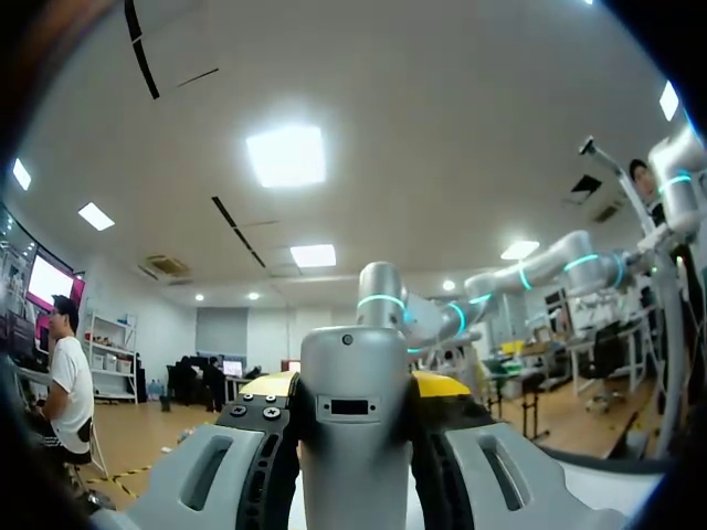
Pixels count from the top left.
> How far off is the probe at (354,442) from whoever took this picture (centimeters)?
About 7.1 cm.
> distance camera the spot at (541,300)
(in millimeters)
About 4103 mm.
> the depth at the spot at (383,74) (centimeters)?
About 111.5 cm.
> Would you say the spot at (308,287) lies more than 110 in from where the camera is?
Yes.
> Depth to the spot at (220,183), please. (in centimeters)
About 182.5 cm.
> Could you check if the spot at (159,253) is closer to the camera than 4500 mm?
Yes.
